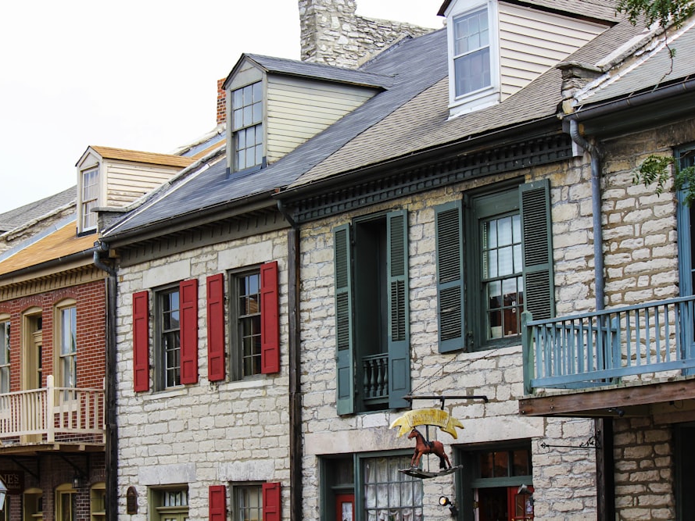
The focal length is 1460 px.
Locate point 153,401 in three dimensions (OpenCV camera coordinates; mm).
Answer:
(-3017, 2190, 22721)

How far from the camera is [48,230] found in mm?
29052

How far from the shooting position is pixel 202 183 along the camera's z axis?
24165mm

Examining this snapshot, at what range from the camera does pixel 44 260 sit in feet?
84.2

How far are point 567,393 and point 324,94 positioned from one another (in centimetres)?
987

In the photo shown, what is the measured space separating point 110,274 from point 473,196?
842 centimetres

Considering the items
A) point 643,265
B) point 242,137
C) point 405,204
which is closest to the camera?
point 643,265

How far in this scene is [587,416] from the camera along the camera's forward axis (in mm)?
15127

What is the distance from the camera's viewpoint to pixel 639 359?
14.0 metres

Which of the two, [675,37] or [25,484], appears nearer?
[675,37]

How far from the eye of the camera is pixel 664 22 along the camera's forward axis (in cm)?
1281

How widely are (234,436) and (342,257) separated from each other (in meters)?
3.47

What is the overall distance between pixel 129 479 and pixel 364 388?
5878 millimetres

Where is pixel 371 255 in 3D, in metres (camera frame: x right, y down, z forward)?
(0.32, -0.07, 19.22)

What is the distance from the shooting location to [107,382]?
2377 centimetres

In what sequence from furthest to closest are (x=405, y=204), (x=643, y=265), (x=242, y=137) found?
(x=242, y=137) > (x=405, y=204) > (x=643, y=265)

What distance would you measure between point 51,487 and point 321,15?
999 cm

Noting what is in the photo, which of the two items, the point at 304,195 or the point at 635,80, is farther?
the point at 304,195

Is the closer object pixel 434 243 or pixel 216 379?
pixel 434 243

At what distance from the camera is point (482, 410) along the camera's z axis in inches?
672

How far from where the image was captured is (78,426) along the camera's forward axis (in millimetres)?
23334

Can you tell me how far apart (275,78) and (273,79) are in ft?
0.16

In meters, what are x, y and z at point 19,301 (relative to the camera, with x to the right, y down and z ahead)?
(-5.95, 0.75, 26.52)
